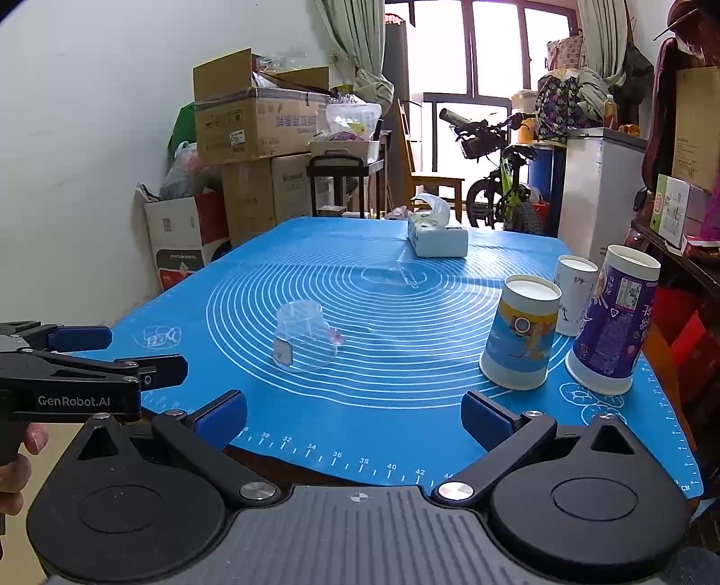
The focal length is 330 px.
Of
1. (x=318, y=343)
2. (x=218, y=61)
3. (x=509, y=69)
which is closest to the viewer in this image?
(x=318, y=343)

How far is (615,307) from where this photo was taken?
225 millimetres

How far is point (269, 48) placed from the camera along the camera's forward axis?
1.528 m

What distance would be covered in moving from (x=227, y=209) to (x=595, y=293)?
116.2cm

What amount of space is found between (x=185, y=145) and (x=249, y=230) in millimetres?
519

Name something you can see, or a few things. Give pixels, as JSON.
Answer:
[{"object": "bicycle", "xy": [504, 180]}]

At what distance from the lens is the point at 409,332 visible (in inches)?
14.16

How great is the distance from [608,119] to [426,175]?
3.956ft

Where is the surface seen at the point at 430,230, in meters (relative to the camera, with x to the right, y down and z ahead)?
(0.123, -0.145, 0.542)

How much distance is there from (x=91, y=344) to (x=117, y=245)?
4.004 feet

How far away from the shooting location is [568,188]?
1.562 metres

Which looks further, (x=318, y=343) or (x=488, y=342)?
(x=318, y=343)

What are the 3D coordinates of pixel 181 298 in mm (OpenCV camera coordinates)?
(-267, -28, 463)

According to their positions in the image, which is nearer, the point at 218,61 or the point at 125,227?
the point at 218,61

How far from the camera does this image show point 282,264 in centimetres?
55.7

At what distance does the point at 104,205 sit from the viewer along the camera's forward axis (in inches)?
38.86

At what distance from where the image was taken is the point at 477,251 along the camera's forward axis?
59.5 centimetres

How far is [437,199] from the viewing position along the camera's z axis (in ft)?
1.776
